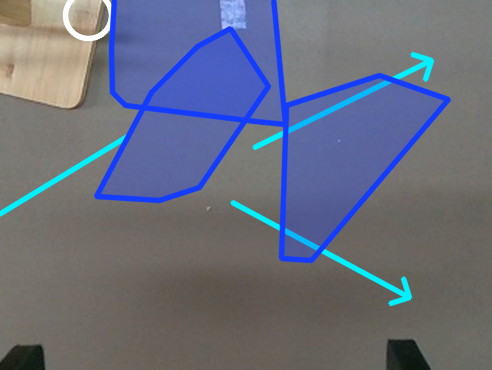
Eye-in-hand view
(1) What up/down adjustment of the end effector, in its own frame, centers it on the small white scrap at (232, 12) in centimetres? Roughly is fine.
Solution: up: 15
